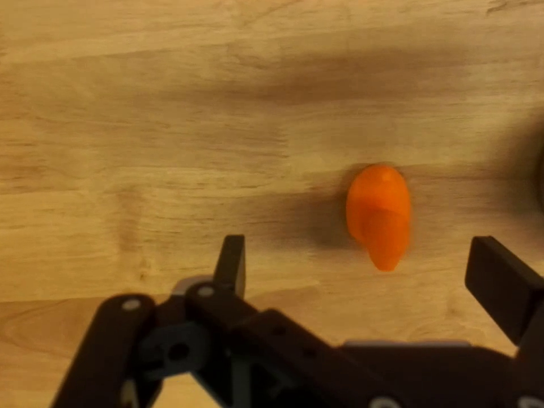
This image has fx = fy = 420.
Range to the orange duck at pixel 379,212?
21.8 centimeters, roughly.

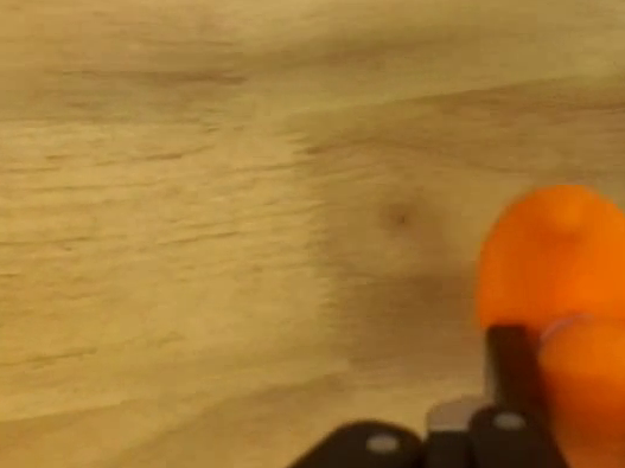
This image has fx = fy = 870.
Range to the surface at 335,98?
23.7 centimeters, roughly.

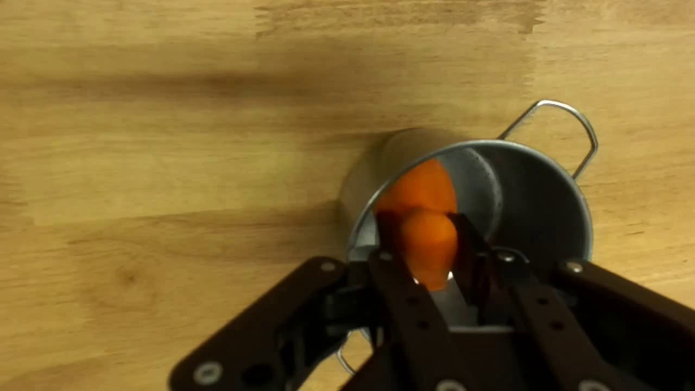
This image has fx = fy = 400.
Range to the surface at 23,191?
17.8 centimeters, roughly.

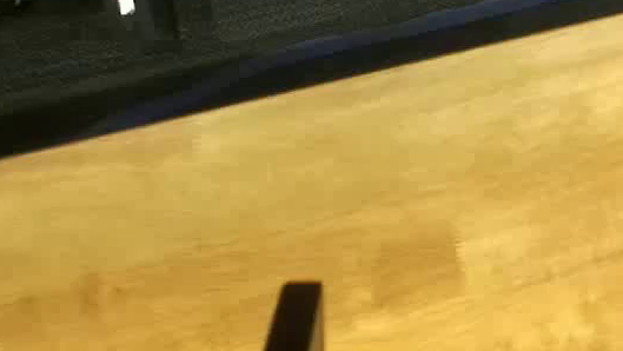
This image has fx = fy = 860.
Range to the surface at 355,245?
50.3 centimeters, roughly.

